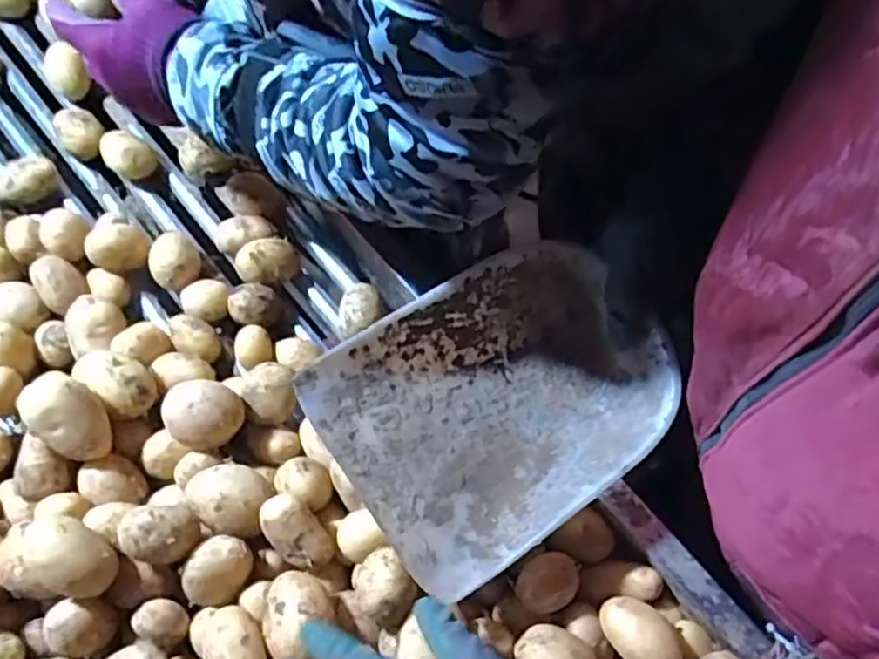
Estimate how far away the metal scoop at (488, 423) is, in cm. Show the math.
Endpoints: (376, 522), (663, 333)
Actual span ≈ 25.1 cm
Span in the image = sqrt((663 - 376)^2 + (522 - 333)^2) = 344 px
Focal length ≈ 690 px
Depth = focal length * actual span / span in the image = 690 * 25.1 / 344 = 50.3 cm
